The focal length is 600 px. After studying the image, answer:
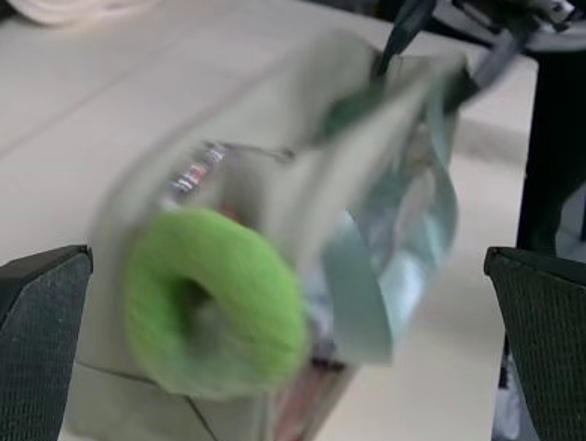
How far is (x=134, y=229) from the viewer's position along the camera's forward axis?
0.186m

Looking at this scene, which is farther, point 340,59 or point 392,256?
point 340,59

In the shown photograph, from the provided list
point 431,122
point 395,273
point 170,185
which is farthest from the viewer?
point 431,122

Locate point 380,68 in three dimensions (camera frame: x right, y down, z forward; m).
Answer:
(0.044, -0.077, 0.308)

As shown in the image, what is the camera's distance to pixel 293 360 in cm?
15.9

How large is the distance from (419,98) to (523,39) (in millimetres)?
98

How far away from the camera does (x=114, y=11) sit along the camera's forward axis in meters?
0.665

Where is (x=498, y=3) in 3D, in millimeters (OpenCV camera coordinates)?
(109, -116, 327)

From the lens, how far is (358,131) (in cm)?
23.4

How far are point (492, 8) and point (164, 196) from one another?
23.3 centimetres

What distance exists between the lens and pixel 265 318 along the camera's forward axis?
0.508ft

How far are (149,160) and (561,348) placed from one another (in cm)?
15.3

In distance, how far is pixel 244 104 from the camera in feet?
0.806

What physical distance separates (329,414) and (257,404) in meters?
0.117

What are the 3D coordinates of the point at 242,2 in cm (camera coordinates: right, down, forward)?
(-6.6, -28.3, 76.8)

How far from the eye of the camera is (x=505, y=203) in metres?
0.491

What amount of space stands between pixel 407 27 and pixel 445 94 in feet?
0.179

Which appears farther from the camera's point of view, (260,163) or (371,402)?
(371,402)

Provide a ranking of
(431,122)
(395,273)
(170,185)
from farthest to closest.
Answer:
(431,122)
(395,273)
(170,185)

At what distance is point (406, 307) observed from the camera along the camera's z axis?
0.237 m

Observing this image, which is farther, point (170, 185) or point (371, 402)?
point (371, 402)

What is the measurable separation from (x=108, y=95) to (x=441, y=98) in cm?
33.5

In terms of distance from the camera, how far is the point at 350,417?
11.98 inches
